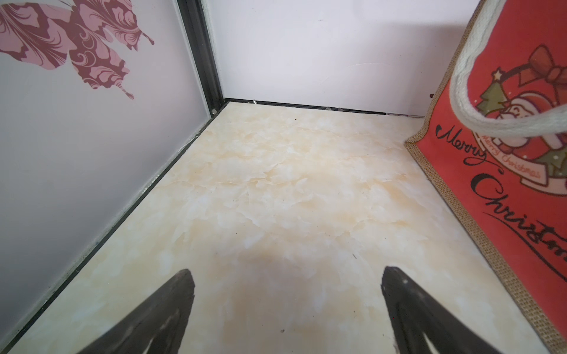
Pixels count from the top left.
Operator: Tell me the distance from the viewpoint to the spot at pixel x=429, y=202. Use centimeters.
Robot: 23.7 centimeters
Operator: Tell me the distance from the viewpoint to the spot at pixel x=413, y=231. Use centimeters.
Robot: 21.1 centimeters
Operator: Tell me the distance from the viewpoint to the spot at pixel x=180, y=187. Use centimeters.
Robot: 25.4 centimeters
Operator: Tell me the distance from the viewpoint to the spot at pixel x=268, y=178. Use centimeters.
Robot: 26.5 centimeters
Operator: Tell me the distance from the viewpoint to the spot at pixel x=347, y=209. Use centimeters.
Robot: 23.0 centimeters
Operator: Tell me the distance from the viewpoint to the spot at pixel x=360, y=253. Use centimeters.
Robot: 19.5 centimeters
